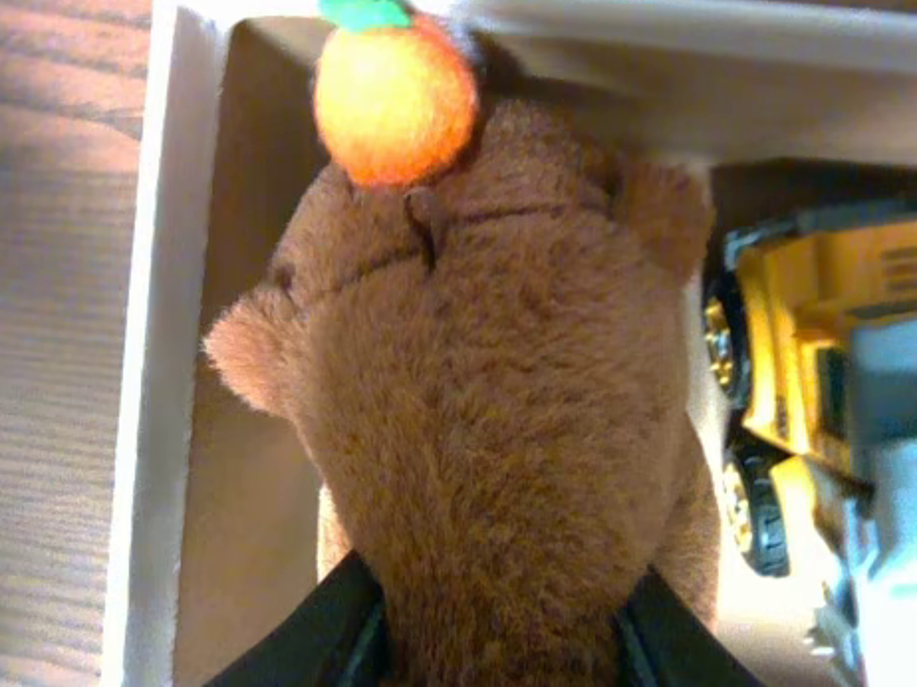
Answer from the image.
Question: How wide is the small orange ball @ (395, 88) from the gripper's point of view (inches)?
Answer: 0.9 in

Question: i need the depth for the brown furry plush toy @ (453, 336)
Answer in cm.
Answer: 7.8 cm

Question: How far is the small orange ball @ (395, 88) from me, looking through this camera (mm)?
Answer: 84 mm

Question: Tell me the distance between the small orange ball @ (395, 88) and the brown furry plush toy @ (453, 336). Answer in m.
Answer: 0.034 m

